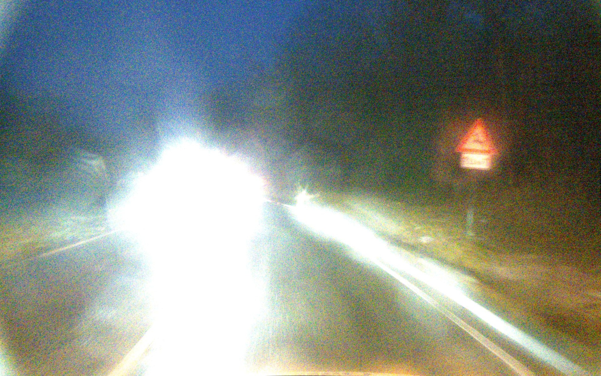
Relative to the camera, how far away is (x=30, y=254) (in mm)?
10994

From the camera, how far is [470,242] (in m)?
12.8

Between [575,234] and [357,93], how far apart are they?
1596 cm

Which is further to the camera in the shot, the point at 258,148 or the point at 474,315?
the point at 258,148

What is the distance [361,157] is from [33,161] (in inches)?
1368

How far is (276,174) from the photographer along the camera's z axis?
216 feet

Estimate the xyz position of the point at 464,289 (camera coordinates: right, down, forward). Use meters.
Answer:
(2.32, 1.44, 7.37)

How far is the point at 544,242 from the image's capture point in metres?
12.4

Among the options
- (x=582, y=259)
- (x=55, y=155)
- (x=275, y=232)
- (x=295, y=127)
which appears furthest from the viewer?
(x=55, y=155)

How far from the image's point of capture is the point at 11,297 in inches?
282

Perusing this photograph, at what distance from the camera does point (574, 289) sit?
7840mm

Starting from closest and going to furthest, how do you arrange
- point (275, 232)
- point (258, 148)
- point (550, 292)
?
point (550, 292) → point (275, 232) → point (258, 148)

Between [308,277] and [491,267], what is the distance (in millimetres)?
3562

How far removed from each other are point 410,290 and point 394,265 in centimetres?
247

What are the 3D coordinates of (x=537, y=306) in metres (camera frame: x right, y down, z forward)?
(3.41, 1.70, 7.43)

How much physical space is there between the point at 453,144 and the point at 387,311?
5.80 m

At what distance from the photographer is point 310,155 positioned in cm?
5089

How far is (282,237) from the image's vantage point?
15345 millimetres

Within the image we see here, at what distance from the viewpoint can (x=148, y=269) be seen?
31.6 feet

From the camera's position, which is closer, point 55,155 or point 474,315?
point 474,315

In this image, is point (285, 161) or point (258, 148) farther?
point (258, 148)

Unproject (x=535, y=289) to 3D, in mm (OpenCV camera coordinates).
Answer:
(3638, 1575, 7987)

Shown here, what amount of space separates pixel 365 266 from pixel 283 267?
173 cm
